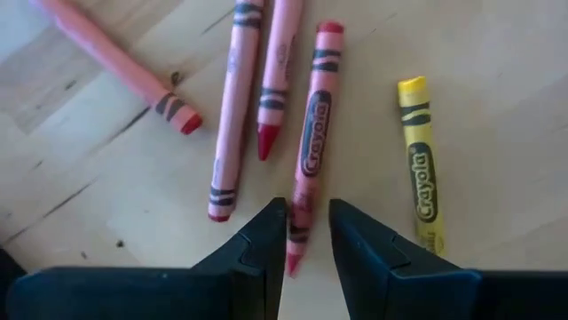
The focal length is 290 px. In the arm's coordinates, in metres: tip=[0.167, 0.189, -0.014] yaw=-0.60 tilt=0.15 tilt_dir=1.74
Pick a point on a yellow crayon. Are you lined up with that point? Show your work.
Yellow crayon: at (422, 169)
Spot straight below the gripper: (312, 212)
Gap right in the picture ≈ 0.037 m
Gap up in the picture ≈ 0.019 m
Picture right, in the arm's axes = (cos(yaw), sin(yaw)) = (cos(-0.60), sin(-0.60)) = (0.825, -0.565)
Picture up, in the arm's axes = (-sin(yaw), cos(yaw)) = (0.565, 0.825)
Move = gap right * picture right + gap up * picture up = 0.037 * (0.825, -0.565) + 0.019 * (0.565, 0.825) = (0.041, -0.005) m
New position = tip + move = (0.167, 0.189) + (0.041, -0.005) = (0.208, 0.184) m
Length of the move = sqrt(0.041^2 + (-0.005)^2) = 0.041 m
Lined up (within 0.02 m)? 0.041 >= 0.02, so no
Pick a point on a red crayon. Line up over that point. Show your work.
Red crayon: at (311, 152)
Spot straight below the gripper: (312, 212)
Gap right in the picture ≈ 0.000 m
Gap up in the picture ≈ 0.025 m
Picture right, in the arm's axes = (cos(yaw), sin(yaw)) = (cos(-0.60), sin(-0.60)) = (0.825, -0.565)
Picture up, in the arm's axes = (-sin(yaw), cos(yaw)) = (0.565, 0.825)
Move = gap right * picture right + gap up * picture up = 0.000 * (0.825, -0.565) + 0.025 * (0.565, 0.825) = (0.014, 0.021) m
New position = tip + move = (0.167, 0.189) + (0.014, 0.021) = (0.181, 0.210) m
Length of the move = sqrt(0.014^2 + 0.021^2) = 0.025 m
Lined up before moving (within 0.02 m)? 0.025 >= 0.02, so no
